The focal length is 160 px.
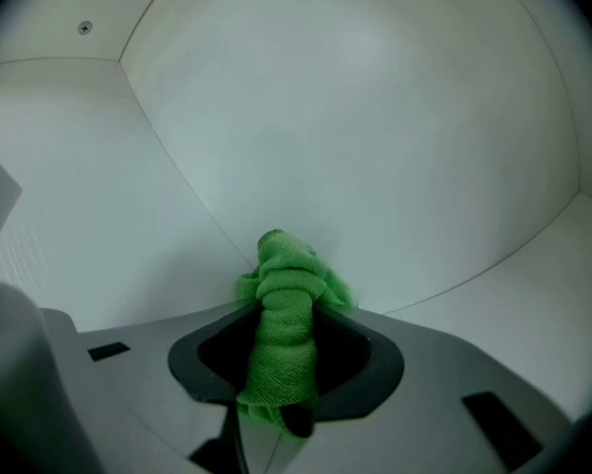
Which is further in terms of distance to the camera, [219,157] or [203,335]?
[219,157]

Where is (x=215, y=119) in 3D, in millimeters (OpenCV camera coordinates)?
(-55, -80, 87)

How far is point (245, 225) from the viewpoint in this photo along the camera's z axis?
113 millimetres

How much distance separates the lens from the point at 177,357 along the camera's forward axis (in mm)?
40

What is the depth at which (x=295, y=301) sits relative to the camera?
89mm

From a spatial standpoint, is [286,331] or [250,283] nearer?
[286,331]

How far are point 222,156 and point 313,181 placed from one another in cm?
6.5

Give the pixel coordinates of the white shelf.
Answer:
(484, 315)

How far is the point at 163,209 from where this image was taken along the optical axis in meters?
0.087

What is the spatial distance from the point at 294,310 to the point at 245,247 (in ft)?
0.185

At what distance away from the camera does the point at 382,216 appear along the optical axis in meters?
0.101

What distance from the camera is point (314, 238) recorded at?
0.109m

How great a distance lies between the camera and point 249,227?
0.370ft

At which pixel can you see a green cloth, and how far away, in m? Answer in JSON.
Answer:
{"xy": [284, 323], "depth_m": 0.086}

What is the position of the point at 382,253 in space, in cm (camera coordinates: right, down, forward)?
(5.9, 1.2, 10.4)

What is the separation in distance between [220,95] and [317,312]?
15.2 cm

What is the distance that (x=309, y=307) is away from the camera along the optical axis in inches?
3.60

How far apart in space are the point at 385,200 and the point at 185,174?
145 millimetres

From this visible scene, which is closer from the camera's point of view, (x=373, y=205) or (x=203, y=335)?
(x=203, y=335)
